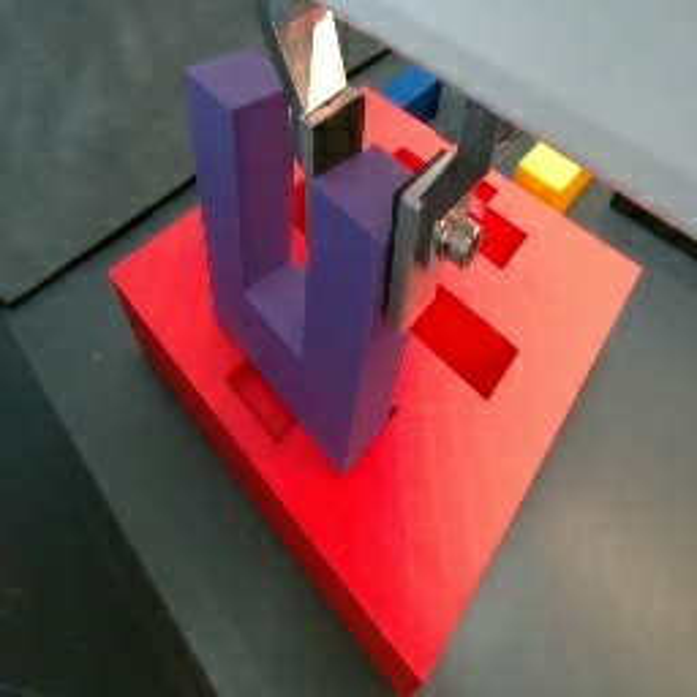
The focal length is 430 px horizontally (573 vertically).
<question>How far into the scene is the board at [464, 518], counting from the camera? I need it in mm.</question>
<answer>186 millimetres.</answer>
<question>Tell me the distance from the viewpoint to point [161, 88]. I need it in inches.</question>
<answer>13.9 inches.</answer>
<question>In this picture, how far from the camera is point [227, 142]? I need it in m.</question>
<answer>0.159 metres.</answer>
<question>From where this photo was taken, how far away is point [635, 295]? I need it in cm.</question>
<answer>32.4 centimetres.</answer>
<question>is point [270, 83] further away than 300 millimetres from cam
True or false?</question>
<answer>False.</answer>
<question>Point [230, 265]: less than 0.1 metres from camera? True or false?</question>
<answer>False.</answer>
